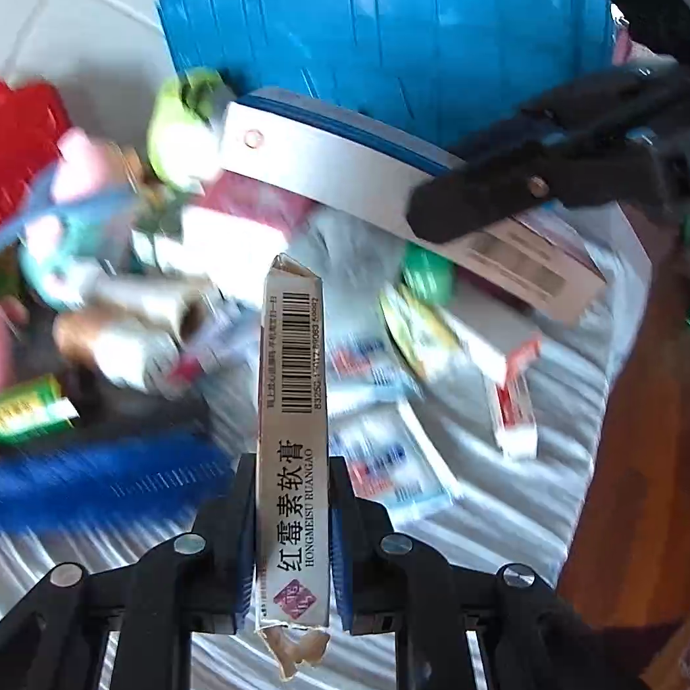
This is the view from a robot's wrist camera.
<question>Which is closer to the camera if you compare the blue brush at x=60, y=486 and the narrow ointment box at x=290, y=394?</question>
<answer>narrow ointment box</answer>
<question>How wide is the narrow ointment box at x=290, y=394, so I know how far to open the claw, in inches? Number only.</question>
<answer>0.8</answer>
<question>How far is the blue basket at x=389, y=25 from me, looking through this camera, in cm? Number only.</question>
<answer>25.7</answer>
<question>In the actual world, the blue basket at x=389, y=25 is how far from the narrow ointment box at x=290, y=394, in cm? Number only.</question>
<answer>35.2</answer>
